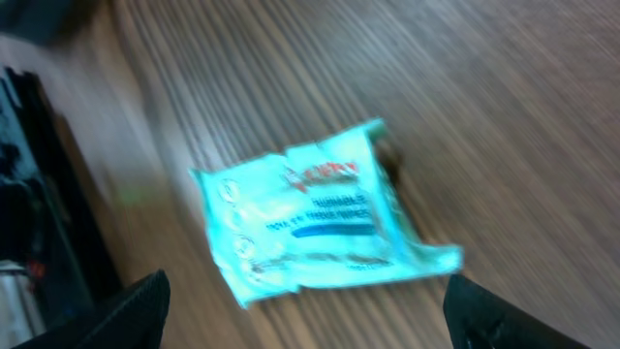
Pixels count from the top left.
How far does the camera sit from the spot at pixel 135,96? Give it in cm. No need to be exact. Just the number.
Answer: 24
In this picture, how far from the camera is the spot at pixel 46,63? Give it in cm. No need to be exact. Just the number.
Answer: 29
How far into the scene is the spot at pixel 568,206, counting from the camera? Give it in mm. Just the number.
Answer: 133
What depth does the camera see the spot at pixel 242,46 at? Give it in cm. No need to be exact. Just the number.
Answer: 20
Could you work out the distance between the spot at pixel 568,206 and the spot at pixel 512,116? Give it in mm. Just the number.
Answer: 45
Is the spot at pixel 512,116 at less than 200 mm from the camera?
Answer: yes
